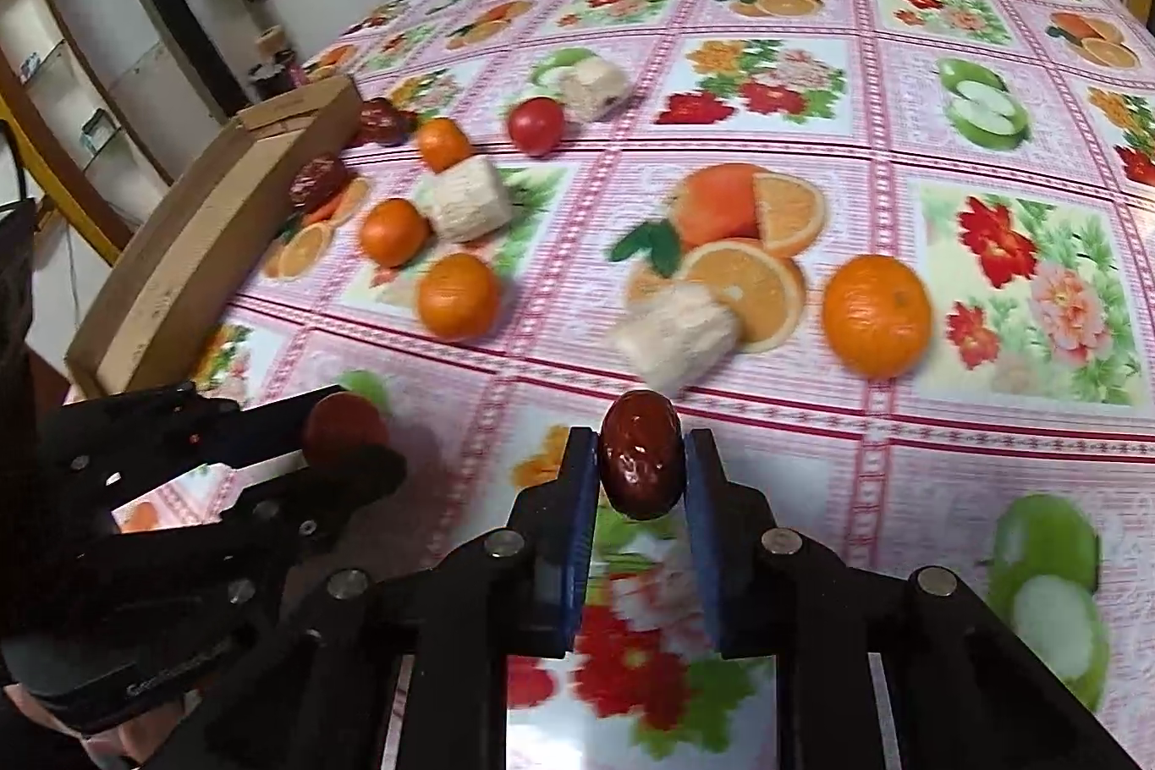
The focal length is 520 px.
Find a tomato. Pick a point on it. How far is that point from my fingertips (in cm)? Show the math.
Where the fingertips would meet: at (640, 453), depth ≈ 12.9 cm
Tomato: at (536, 126), depth ≈ 23.5 cm
Ahead = object depth - fingertip depth = 23.5 - 12.9 = 10.6 cm
Right of the fingertips ≈ -4.9 cm
Down from the fingertips ≈ -12.4 cm
Total distance = sqrt(ahead^2 + right^2 + down^2) = sqrt(10.6^2 + (-4.9)^2 + (-12.4)^2) = 17.0 cm
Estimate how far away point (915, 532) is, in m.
0.119
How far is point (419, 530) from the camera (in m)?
0.151
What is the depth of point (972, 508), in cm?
11.7
